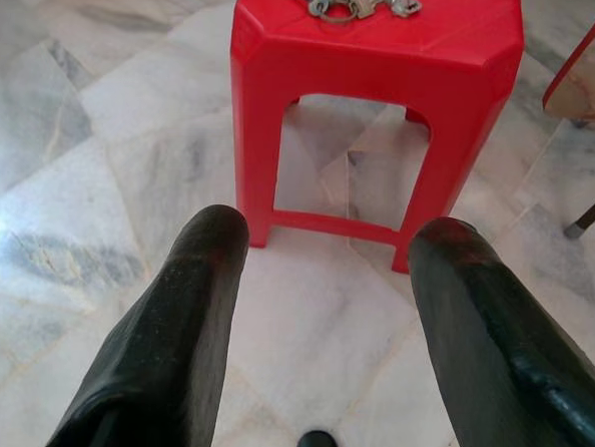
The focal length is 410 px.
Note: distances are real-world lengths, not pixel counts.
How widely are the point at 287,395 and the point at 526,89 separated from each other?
83.2cm

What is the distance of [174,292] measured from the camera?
65 mm

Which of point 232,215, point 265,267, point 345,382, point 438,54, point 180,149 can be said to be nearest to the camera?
point 232,215

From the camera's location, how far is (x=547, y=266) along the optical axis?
0.749 metres

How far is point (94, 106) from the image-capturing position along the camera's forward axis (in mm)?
889

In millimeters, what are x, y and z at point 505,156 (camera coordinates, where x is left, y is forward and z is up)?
(-438, 852, 141)

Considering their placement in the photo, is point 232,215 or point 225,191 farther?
point 225,191

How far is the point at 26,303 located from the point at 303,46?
2.200 ft

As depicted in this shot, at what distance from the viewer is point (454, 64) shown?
0.347m

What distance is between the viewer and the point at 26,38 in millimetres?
971

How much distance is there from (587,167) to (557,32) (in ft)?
1.200

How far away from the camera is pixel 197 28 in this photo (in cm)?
97.7

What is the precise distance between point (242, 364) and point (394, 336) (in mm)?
257

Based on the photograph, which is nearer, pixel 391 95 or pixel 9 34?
pixel 391 95

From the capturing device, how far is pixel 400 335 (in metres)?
0.686

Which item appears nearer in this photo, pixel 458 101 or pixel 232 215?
pixel 232 215

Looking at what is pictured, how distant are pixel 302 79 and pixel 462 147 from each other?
0.187m

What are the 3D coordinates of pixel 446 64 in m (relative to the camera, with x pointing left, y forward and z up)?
(-0.128, 0.348, 0.137)

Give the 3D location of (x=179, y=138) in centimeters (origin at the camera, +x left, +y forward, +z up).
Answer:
(24.8, 85.3, 17.8)

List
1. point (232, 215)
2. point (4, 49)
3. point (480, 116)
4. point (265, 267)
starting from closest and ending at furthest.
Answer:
point (232, 215) → point (480, 116) → point (265, 267) → point (4, 49)

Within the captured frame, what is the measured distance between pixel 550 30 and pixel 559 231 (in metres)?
0.526

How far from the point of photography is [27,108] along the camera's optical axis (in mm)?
891

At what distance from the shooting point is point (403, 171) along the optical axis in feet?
2.718
